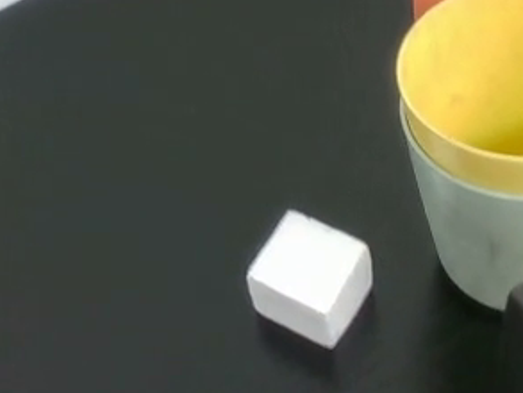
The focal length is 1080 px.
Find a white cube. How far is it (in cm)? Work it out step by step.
Pixel: (313, 275)
Edge pixels: (261, 252), (361, 304)
Size in pixels = √((361 − 261)² + (304 − 252)²) = 113 px
True size ≈ 4.3 cm
Depth = focal length × true size / size in pixels = 1080 × 4.3 / 113 = 41.1 cm
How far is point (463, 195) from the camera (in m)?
0.354
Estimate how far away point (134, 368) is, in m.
0.431
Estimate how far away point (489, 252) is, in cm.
37.5
